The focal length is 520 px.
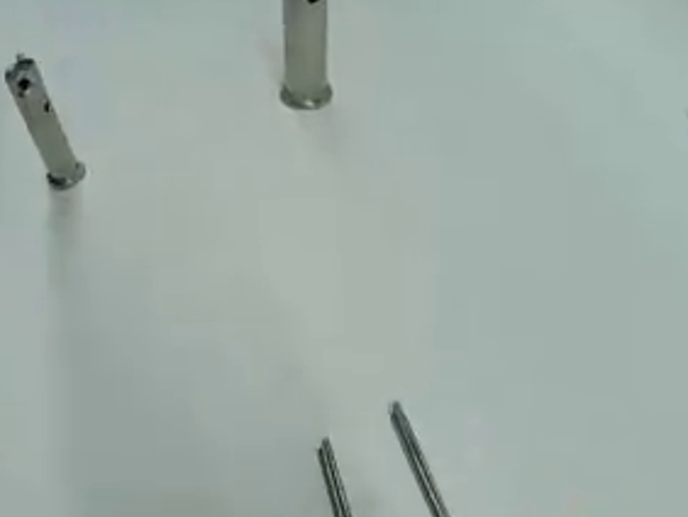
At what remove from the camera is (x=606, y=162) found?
0.24m

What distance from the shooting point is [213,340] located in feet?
0.55

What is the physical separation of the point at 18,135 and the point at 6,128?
1.5 cm

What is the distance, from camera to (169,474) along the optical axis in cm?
13.9

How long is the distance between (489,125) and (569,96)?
0.233 ft

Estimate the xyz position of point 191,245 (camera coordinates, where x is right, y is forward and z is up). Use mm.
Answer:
(-57, 190, 6)

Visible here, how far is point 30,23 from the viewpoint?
310 millimetres

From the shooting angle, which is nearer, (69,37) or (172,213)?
(172,213)

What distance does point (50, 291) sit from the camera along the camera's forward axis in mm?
174

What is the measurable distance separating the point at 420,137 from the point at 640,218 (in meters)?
0.11

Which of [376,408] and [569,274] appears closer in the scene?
[376,408]

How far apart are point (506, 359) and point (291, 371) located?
0.07 meters

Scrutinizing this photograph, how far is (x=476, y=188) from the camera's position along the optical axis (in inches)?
8.54

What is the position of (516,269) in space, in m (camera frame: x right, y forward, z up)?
(0.067, 0.193, -0.003)

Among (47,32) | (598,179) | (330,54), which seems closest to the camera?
(598,179)

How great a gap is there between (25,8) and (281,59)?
25.0 cm

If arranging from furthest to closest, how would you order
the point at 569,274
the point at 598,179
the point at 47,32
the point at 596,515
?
the point at 47,32 > the point at 598,179 > the point at 569,274 > the point at 596,515

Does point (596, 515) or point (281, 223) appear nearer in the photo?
point (596, 515)

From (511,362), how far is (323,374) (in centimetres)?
6.5

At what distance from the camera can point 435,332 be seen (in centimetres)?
17.4

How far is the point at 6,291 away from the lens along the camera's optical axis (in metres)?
0.17

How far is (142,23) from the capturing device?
0.30 metres

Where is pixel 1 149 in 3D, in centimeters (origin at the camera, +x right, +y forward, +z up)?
(-17.5, 22.2, 6.1)
